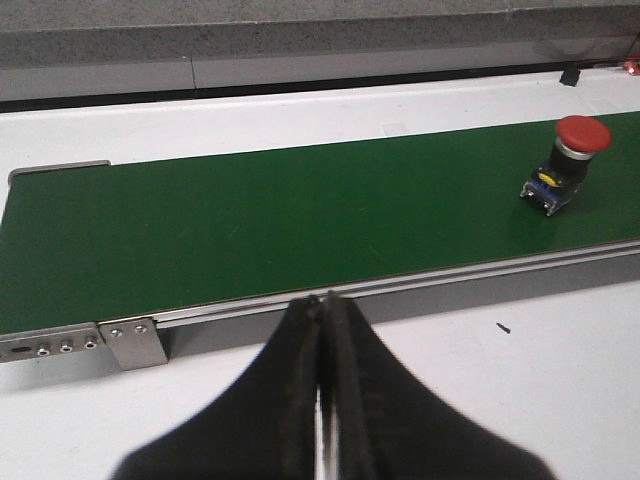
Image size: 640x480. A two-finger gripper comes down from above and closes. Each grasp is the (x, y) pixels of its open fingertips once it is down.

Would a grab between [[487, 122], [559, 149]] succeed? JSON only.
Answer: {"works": false, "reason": "finger_hits_object"}

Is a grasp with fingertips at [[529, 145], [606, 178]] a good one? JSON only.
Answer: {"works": true}

